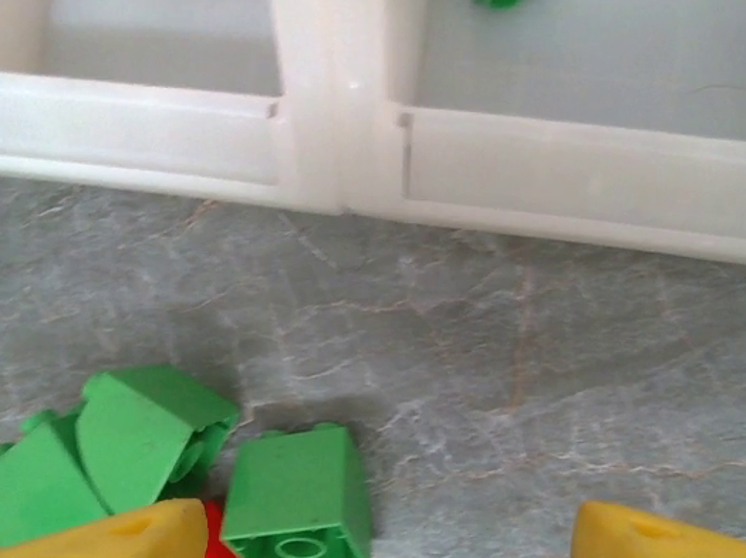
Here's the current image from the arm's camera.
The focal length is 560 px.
Going by the picture, should the green brick seen at (29, 493) be shifted left or right to make it less off-centre?
Right
Is the green brick seen at (29, 493) neither left of the centre nor in the exact middle of the photo?
No
